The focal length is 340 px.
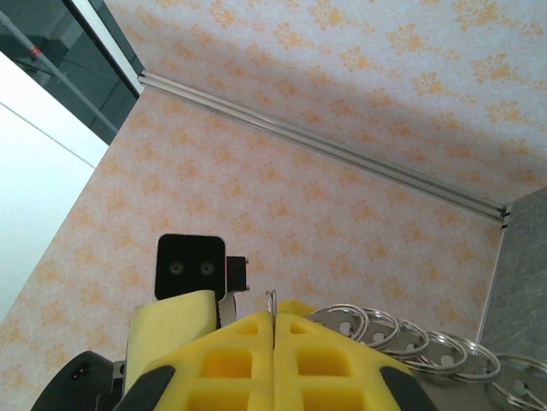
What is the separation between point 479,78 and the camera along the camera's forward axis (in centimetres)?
48.1

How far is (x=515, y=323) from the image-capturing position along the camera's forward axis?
1.791ft

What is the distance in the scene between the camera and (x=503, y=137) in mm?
569

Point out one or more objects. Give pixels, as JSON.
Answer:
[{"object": "keyring", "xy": [402, 338]}]

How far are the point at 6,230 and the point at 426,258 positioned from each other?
2200 mm

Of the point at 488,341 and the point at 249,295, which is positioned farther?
the point at 249,295

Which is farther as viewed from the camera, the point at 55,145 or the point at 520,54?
the point at 55,145

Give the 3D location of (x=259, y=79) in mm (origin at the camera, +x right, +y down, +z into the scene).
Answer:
(-38, -264, 715)

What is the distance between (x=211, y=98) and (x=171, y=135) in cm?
14.0

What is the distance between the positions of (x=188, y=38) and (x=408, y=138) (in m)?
0.498

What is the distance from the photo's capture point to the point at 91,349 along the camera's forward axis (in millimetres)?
721

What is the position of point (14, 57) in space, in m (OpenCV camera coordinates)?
(-1.486, -0.818, 1.874)

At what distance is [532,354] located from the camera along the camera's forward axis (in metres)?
0.486

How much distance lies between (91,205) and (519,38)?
34.69 inches

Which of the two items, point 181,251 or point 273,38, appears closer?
point 181,251

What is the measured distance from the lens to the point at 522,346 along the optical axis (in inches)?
20.10

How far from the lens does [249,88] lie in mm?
762

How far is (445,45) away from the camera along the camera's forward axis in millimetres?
457
